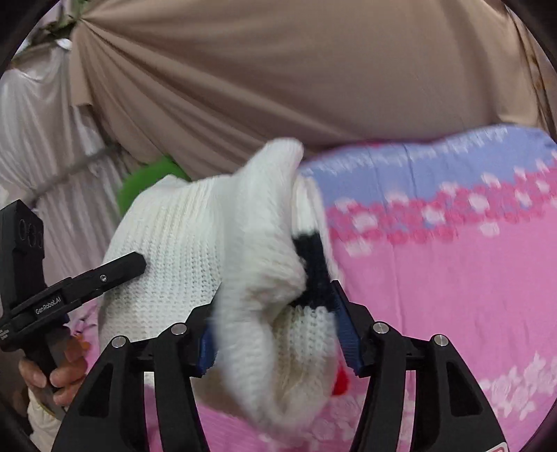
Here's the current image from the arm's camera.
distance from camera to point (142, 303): 5 inches
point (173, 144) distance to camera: 25 inches
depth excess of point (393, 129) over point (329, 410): 12 inches
